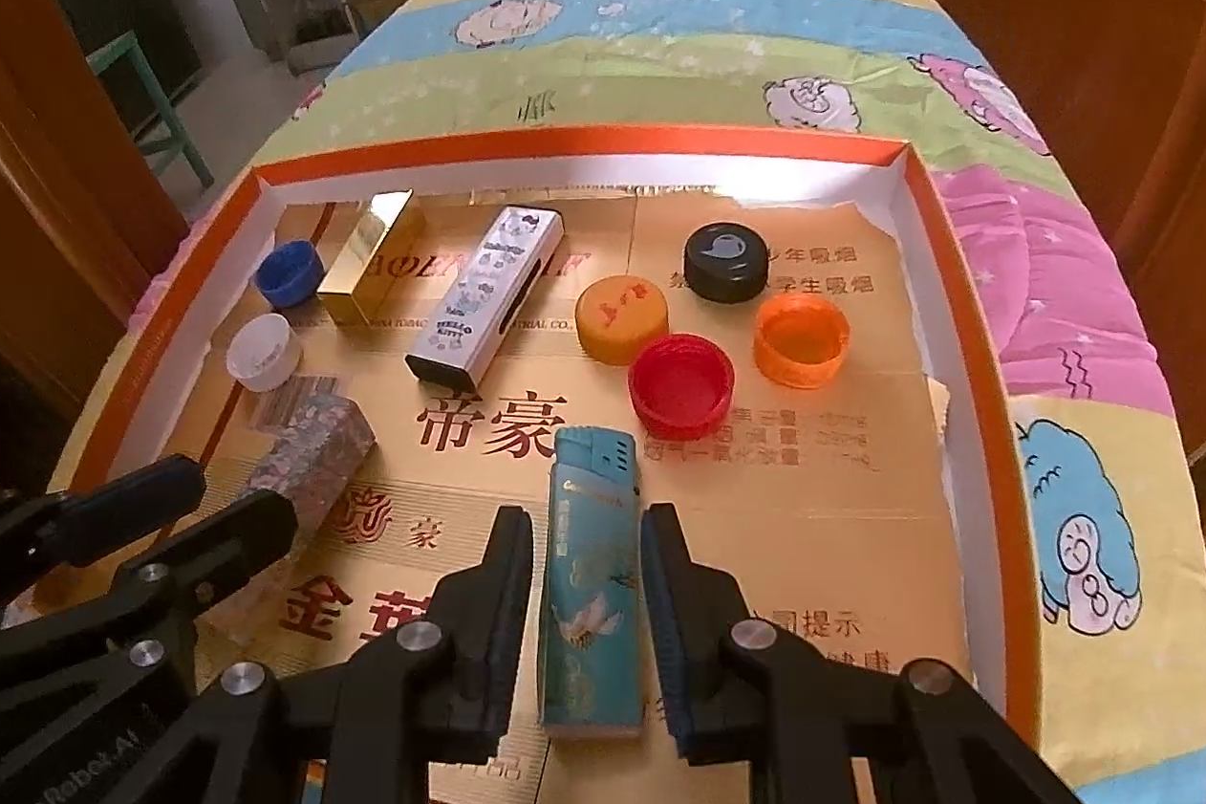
Input: After turning the picture upside down, would the teal lighter at pixel 592,589 end up nearer the bottom edge than the red cap at pixel 682,385?
Output: no
Input: Counting pixel rows from the top of the image, which of the teal lighter at pixel 592,589 or the red cap at pixel 682,385 has the higher row index?
Output: the teal lighter
